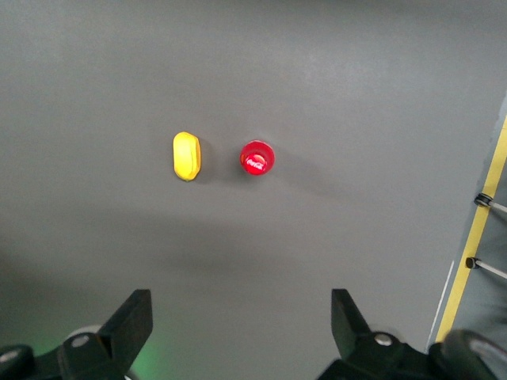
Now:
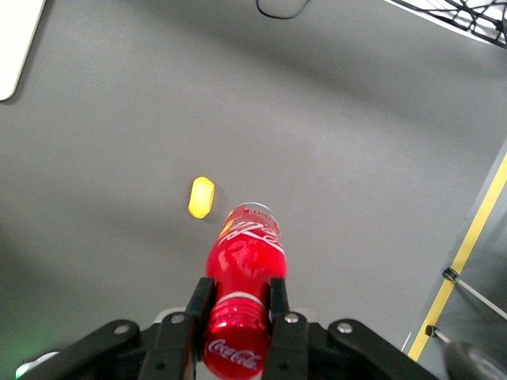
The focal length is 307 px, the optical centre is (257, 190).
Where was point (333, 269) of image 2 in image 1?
[353, 207]
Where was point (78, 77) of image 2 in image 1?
[18, 50]
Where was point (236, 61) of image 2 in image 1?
out of view
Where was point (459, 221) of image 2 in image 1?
[490, 121]
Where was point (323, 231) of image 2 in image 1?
[333, 166]
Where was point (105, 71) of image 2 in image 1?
[46, 36]
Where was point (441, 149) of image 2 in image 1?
[455, 38]
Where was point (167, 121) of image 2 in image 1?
[129, 79]
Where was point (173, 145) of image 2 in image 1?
[142, 105]
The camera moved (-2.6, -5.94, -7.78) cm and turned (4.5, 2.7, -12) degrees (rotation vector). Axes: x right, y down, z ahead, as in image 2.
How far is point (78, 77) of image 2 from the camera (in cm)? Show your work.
Same point in image 1: (18, 50)
Lens distortion: small
Without the rotation = (18, 50) rotated by (-4.5, -2.7, 12) degrees = (36, 26)
Disparity in y = 26 − 77 = -51 px
Pixels from centre = 26 − 190 = -164 px
Depth = (focal length × move down − pixels from centre × move ahead) ÷ disparity = (307 × (-5.94) − (-164) × (-7.78)) ÷ (-51) = (-1823.58 − 1275.92) ÷ (-51) = -3099.5 ÷ (-51) = 60.8 cm
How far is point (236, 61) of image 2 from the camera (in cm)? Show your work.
Same point in image 1: out of view, so can't triangulate
Depth ≈ 59.9 cm
